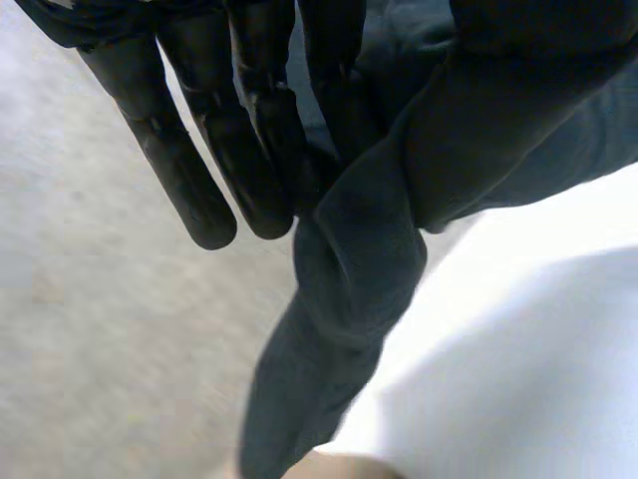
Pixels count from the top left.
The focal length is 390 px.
In this photo, does the point at (130, 338) lie less than 1m from the point the shot was taken from? Yes or no? yes
I want the depth gap: how far behind the point at (510, 374) is the point at (371, 386)? No need to be exact. 0.18m
How big is the depth gap between the point at (532, 239) and the point at (555, 256)? No need to be exact. 0.09m
How far back from the lens is the point at (44, 287)? No need to be exact. 0.54m
what is distance between the point at (555, 256) and the point at (371, 386)
No need to be exact. 0.30m
what is distance between the point at (130, 338) and the point at (44, 287)
No need to be exact. 0.13m
